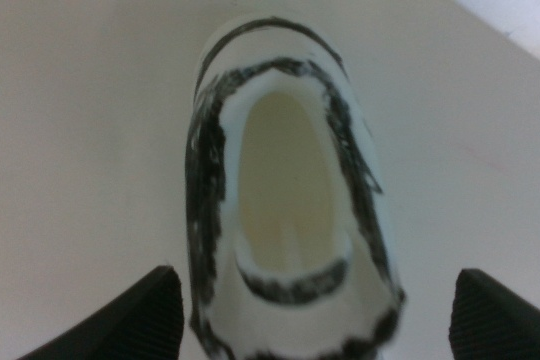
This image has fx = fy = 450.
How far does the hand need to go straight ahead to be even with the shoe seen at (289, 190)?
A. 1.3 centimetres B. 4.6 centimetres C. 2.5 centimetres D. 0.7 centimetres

B.

